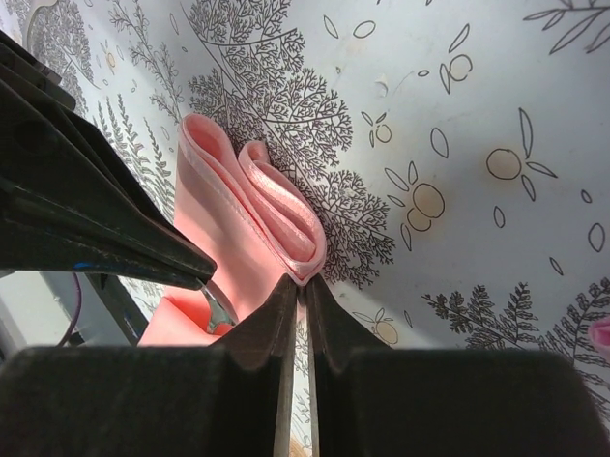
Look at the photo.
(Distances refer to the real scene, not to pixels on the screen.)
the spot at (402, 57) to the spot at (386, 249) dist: 6.2 centimetres.
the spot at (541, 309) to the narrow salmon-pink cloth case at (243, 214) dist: 10.4 centimetres.
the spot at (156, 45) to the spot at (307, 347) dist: 17.0 centimetres.
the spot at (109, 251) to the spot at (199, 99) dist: 8.9 centimetres.
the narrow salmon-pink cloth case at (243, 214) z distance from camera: 14.9 centimetres.
